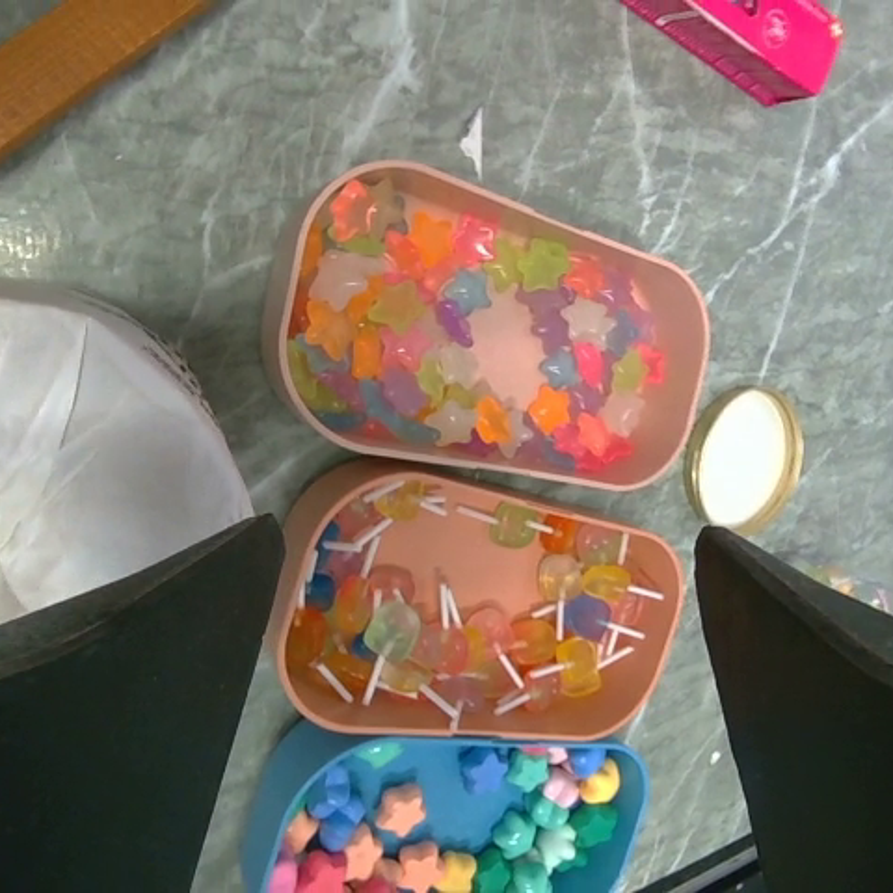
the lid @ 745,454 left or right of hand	right
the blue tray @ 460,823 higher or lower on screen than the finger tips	lower
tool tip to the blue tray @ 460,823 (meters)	0.264
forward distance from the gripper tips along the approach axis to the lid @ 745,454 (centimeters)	18.7
